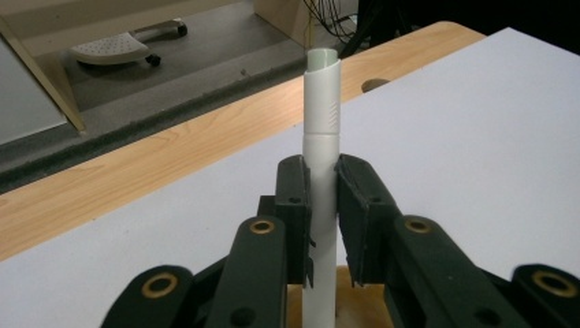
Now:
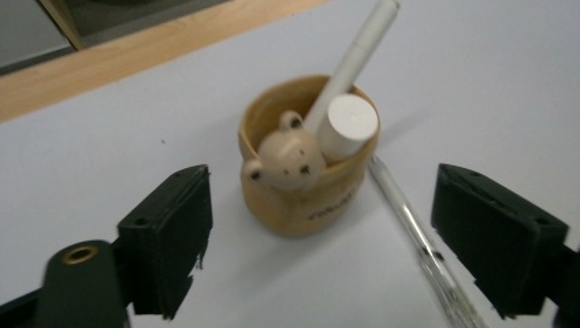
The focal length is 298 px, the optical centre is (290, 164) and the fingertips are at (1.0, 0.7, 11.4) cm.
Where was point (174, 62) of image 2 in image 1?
[162, 190]
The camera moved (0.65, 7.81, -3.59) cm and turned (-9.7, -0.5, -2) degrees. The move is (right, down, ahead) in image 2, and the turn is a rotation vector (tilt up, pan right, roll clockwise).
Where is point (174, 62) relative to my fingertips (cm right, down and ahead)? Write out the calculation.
Same point in image 1: (162, 190)
Lens distortion: small
With the camera's turn undone = (162, 190) rotated by (9.7, 0.5, 2) degrees = (165, 135)
Disparity in y = 135 - 62 = 73 px
Pixels from centre = 135 - 164 = -29 px
Depth = (focal length · move down - pixels from centre · move ahead) / disparity = (298 · 7.81 - (-29) · (-3.59)) / 73 = (2327.38 - 104.11) / 73 = 2223.27 / 73 = 30.5 cm
Right of the camera = (x - centre x) · depth / focal length = (174 - 290) · 30.5 / 298 = -11.9 cm
Down from the camera = (y - centre y) · depth / focal length = (62 - 164) · 30.5 / 298 = -10.4 cm
From the fingertips = (right, down, depth) - fingertips = (-11.9, -10.4, 30.5) - (1.0, 0.7, 11.4) = (-12.9, -11.1, 19.1) cm
If I closed now, would that point be between the fingertips? no
